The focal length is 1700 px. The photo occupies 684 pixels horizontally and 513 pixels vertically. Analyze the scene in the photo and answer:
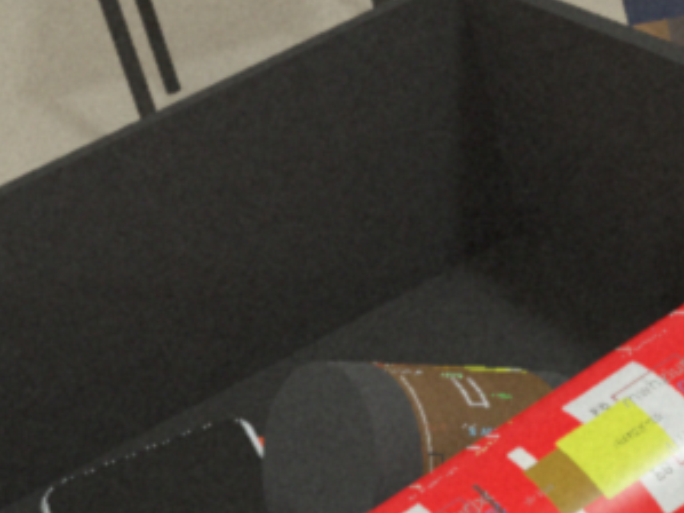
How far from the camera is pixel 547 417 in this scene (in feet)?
1.167

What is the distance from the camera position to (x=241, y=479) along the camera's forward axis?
55.6cm

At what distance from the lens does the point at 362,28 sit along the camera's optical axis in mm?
638

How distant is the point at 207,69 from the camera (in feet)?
9.660

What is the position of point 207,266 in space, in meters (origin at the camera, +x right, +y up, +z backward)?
(-0.051, -0.004, -0.642)

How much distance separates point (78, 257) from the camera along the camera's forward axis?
2.015 feet

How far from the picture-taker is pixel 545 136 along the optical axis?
650 mm

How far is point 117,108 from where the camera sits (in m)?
2.902

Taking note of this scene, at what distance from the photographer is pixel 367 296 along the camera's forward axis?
68.3 cm

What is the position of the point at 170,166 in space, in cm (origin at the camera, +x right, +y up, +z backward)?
(-6.3, 3.3, -61.9)

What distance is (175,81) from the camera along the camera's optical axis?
2884 mm
